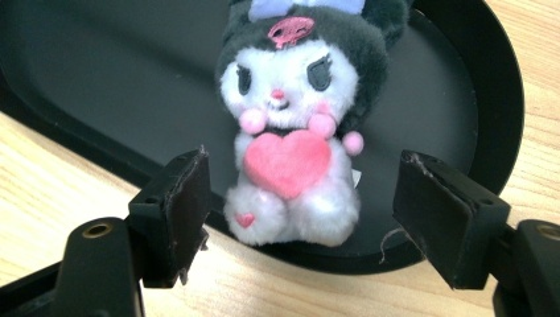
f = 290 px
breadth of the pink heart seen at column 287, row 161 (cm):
2.8
